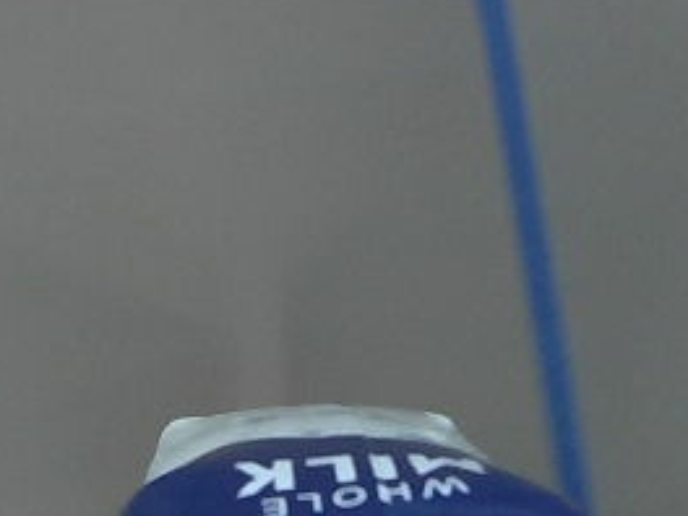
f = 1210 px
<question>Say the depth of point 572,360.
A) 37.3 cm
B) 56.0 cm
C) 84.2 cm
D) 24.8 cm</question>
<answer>A)</answer>
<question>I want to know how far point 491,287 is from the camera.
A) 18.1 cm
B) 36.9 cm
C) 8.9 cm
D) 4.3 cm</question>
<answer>B)</answer>
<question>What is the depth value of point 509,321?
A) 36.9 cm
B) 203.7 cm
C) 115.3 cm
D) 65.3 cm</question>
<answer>A)</answer>
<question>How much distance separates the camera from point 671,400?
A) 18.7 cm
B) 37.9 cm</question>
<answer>B)</answer>
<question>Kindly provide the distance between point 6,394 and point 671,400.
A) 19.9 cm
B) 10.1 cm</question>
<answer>A)</answer>
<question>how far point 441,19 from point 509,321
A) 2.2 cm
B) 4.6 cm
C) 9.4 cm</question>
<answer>C)</answer>
